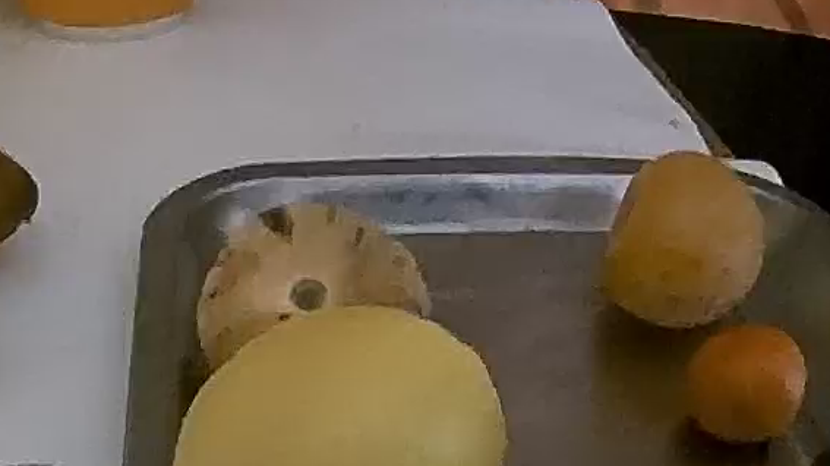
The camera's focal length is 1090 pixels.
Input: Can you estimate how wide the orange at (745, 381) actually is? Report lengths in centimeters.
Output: About 3.0 cm
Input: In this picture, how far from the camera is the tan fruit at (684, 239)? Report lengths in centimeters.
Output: About 26.5 cm
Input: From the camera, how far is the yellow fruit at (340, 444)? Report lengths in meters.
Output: About 0.177 m
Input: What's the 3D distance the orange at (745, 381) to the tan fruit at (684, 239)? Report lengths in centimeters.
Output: About 4.4 cm
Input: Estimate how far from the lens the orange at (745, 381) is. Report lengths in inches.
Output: About 9.4 in
